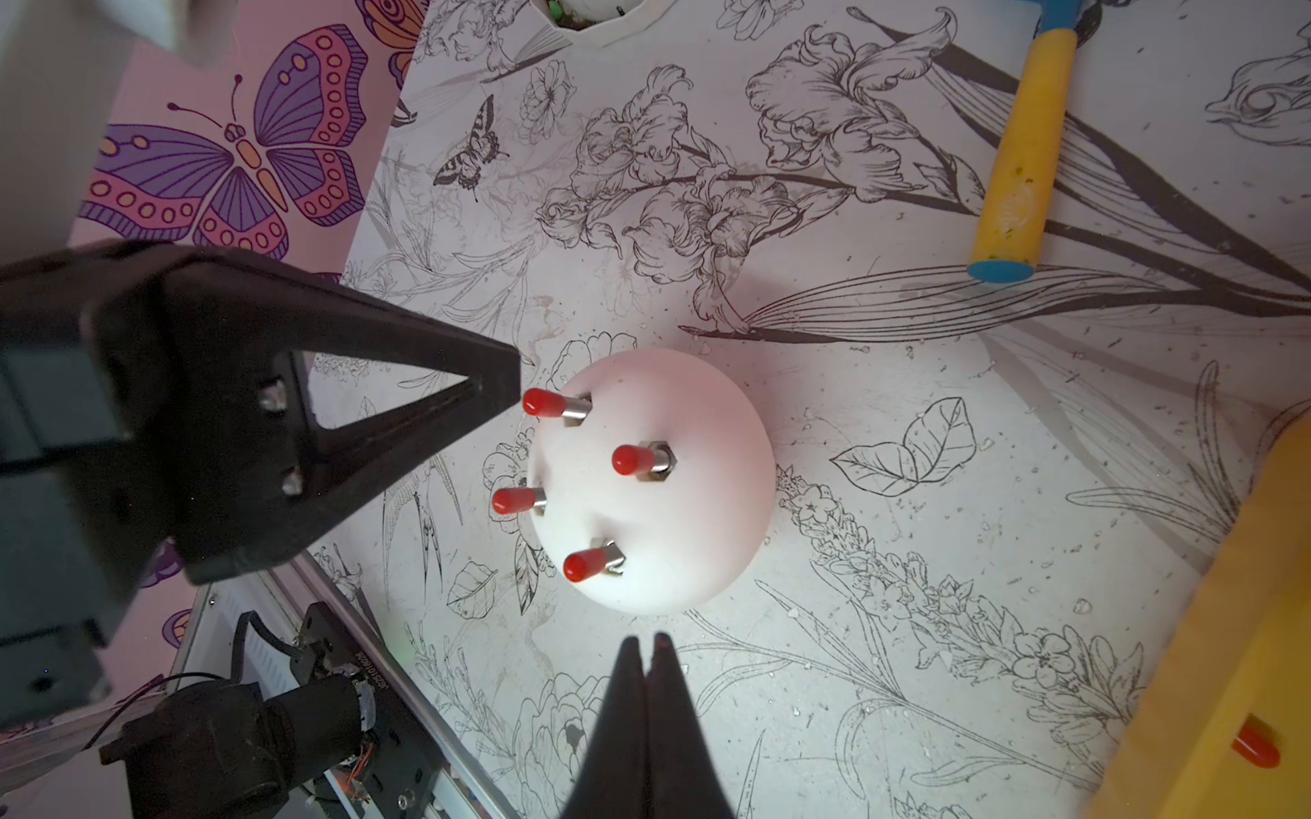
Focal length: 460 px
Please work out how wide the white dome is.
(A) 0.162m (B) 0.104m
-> B
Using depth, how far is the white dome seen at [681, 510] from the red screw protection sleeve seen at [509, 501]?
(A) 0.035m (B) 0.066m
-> B
